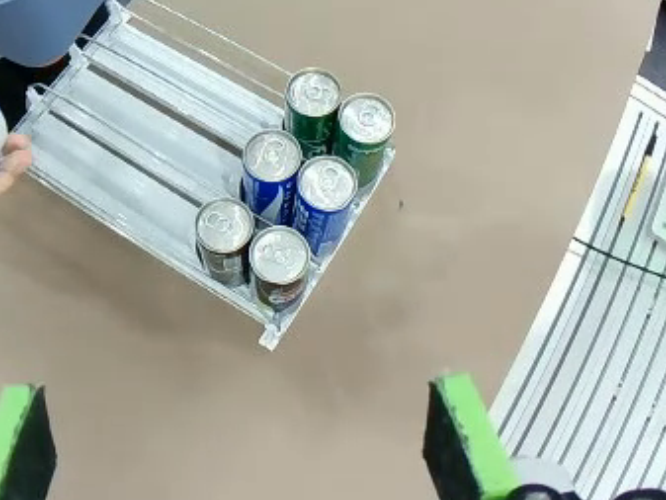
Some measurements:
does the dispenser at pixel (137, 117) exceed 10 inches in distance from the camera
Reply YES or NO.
YES.
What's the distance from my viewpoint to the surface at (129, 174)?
28.9 inches.
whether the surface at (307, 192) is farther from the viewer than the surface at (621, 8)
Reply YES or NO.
NO.
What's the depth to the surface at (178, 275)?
28.1 inches.
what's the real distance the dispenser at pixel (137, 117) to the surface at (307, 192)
10.5 inches.
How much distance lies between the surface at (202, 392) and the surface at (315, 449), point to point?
4.8 inches.
